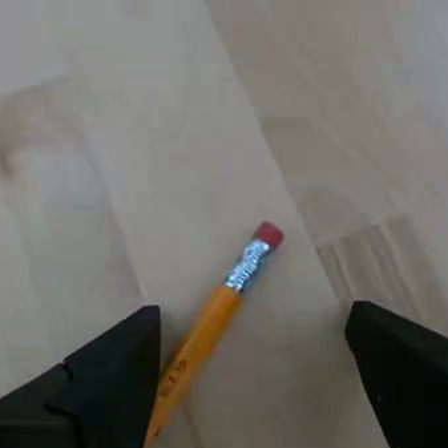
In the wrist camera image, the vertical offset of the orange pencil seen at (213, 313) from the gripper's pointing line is 2.0 cm up.
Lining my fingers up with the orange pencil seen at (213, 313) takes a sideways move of 1.0 cm left.
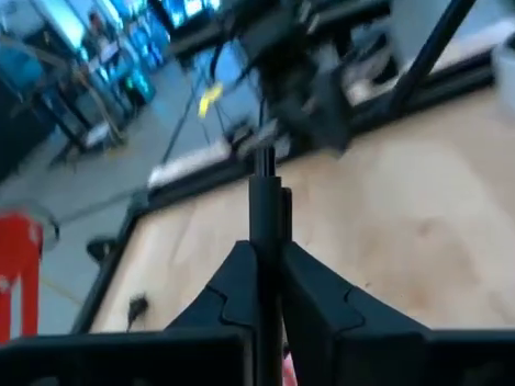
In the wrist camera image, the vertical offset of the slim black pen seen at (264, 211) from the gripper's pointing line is 1.5 cm up.
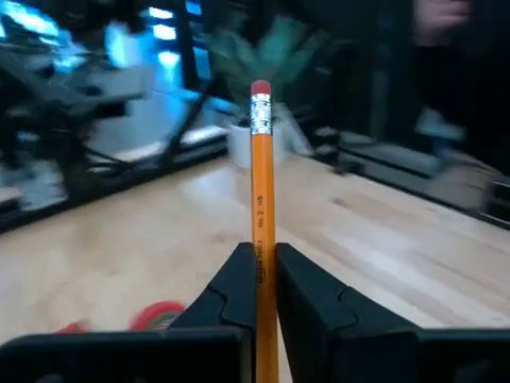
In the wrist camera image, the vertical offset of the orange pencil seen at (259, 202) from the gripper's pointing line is 1.7 cm up.
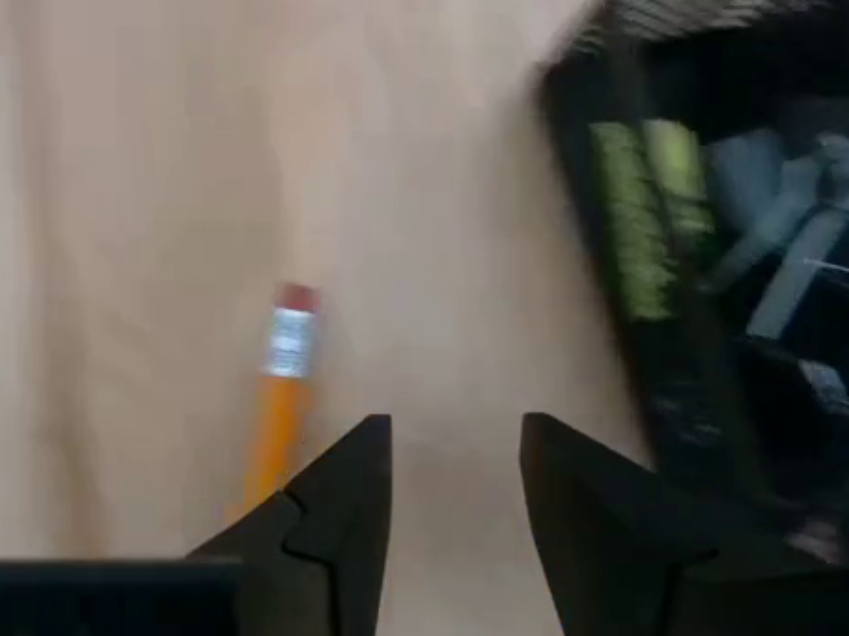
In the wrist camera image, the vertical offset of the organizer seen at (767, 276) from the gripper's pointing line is 2.3 cm up.
